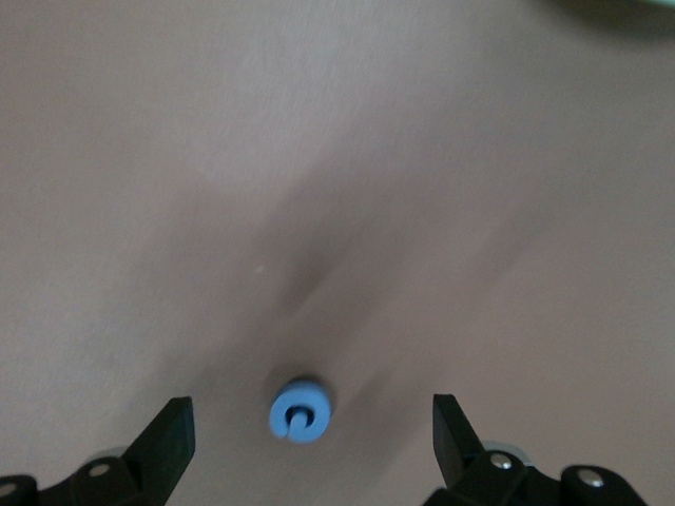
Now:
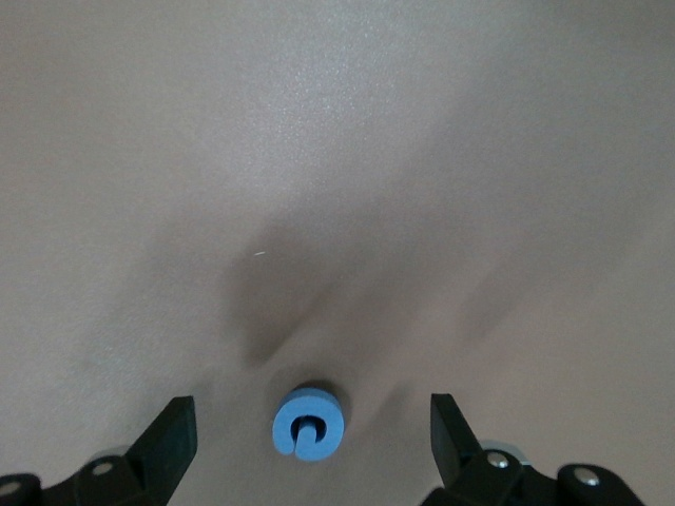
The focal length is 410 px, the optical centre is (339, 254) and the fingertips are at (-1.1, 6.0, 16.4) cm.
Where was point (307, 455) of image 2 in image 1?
[298, 438]
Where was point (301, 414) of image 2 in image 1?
[294, 404]
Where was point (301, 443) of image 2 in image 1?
[293, 428]
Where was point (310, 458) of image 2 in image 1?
[301, 440]
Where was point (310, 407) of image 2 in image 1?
[302, 398]
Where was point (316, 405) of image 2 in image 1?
[307, 396]
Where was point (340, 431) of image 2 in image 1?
[326, 417]
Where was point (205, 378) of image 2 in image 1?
[203, 364]
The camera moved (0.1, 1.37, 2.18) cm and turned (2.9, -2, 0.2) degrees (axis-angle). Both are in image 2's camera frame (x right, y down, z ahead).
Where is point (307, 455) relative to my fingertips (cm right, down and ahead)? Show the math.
Same point in image 1: (298, 438)
Lens distortion: small
With the camera's turn undone = (298, 438) rotated by (-2.9, 2, -0.2) degrees = (312, 463)
Disparity in y = 463 - 455 = 8 px, too small to triangulate
Depth ≈ 17.9 cm
Right of the camera = (x - centre x) * depth / focal length = (307 - 339) * 17.9 / 410 = -1.4 cm
Down from the camera = (y - centre y) * depth / focal length = (455 - 254) * 17.9 / 410 = 8.8 cm
Offset = (right, down, depth) - fingertips = (-1.4, 8.8, 17.9) - (-1.1, 6.0, 16.4) = (-0.3, 2.8, 1.5) cm
Between the fingers? no
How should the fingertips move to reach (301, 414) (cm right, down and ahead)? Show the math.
Same point in image 1: (294, 404)
Lens distortion: small, but the parallax is too slight for a reliable depth
Depth ≈ 17.5 cm
Right of the camera = (x - centre x) * depth / focal length = (301 - 339) * 17.5 / 410 = -1.6 cm
Down from the camera = (y - centre y) * depth / focal length = (414 - 254) * 17.5 / 410 = 6.8 cm
Offset = (right, down, depth) - fingertips = (-1.6, 6.8, 17.5) - (-1.1, 6.0, 16.4) = (-0.5, 0.8, 1.1) cm
Between the fingers? maybe
